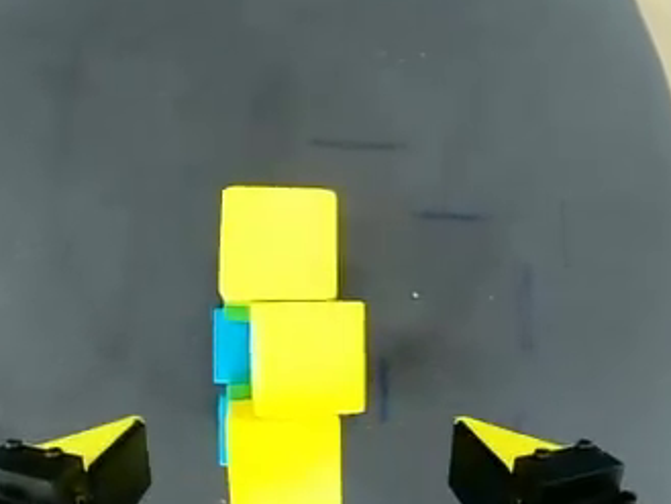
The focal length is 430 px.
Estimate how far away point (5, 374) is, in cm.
17.5
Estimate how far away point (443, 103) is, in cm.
22.5
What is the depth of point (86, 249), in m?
0.19
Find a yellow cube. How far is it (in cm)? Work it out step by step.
Location: (276, 231)
Opposite edges: (221, 244), (337, 244)
Size in the image = 337 - 221 = 116 px
Physical size ≈ 3.1 cm
Depth = focal length * physical size / size in the image = 430 * 3.1 / 116 = 11.5 cm
